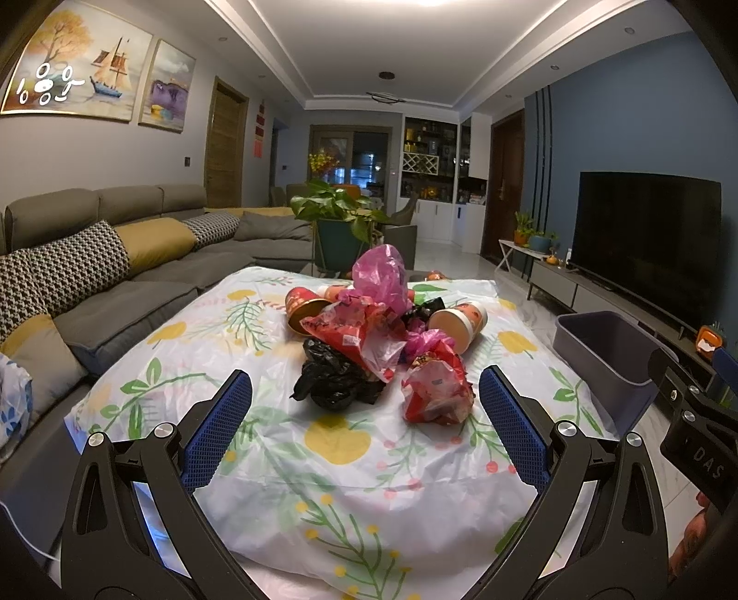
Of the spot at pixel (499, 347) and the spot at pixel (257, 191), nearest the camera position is the spot at pixel (499, 347).
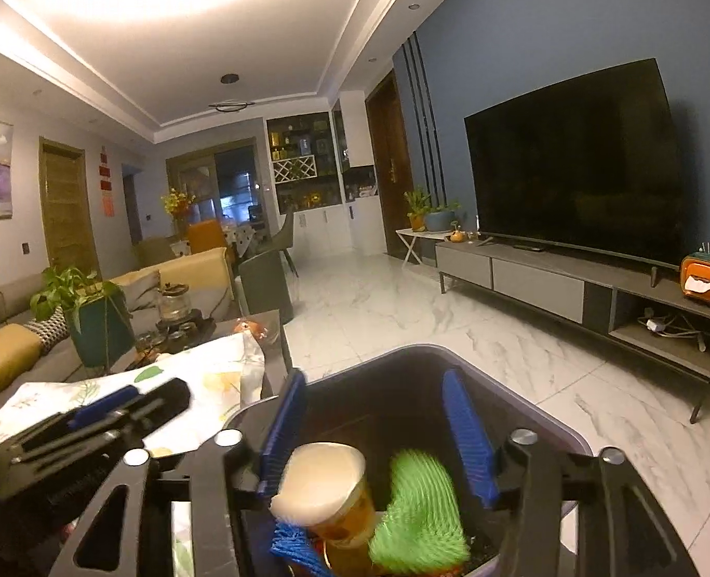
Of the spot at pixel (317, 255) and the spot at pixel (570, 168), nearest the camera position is the spot at pixel (570, 168).
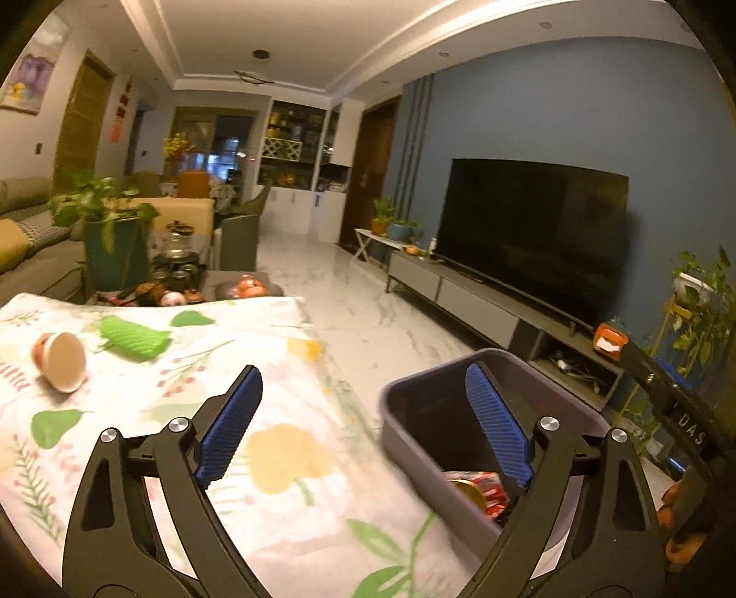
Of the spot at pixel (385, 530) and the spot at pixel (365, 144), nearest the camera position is the spot at pixel (385, 530).
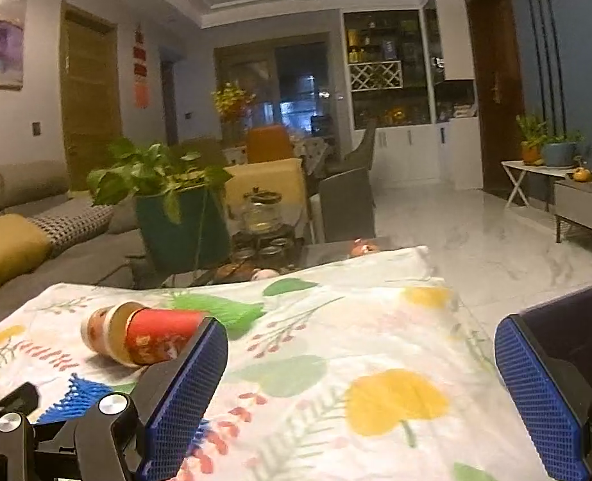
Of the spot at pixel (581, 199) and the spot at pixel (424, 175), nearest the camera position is the spot at pixel (581, 199).
